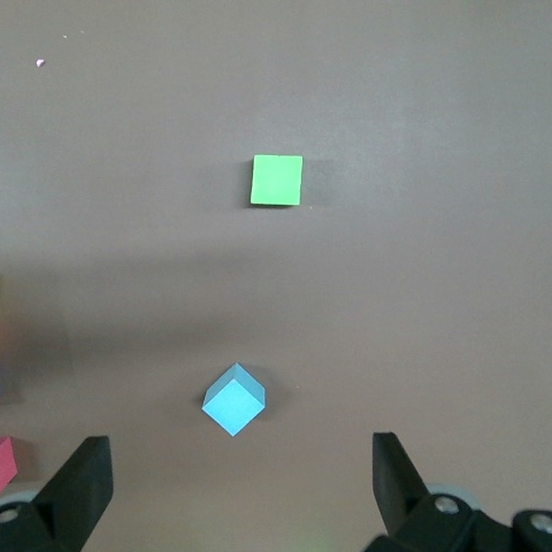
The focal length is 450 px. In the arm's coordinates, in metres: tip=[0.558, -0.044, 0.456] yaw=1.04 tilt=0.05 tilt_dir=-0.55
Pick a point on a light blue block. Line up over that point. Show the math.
Light blue block: pixel (235, 400)
Spot straight below the gripper: (262, 266)
Gap right in the picture ~ -0.037 m
Gap up in the picture ~ -0.170 m
Picture right, in the arm's axes = (cos(yaw), sin(yaw)) = (cos(1.04), sin(1.04)) = (0.506, 0.862)
Picture up, in the arm's axes = (-sin(yaw), cos(yaw)) = (-0.862, 0.506)
Move = gap right * picture right + gap up * picture up = -0.037 * (0.506, 0.862) + (-0.170) * (-0.862, 0.506) = (0.128, -0.118) m
Target = tip + move = (0.558, -0.044) + (0.128, -0.118) = (0.686, -0.162) m
Distance to move = sqrt(0.128**2 + (-0.118)**2) = 0.174 m
Already lined up (within 0.02 m)? 0.174 >= 0.02, so no
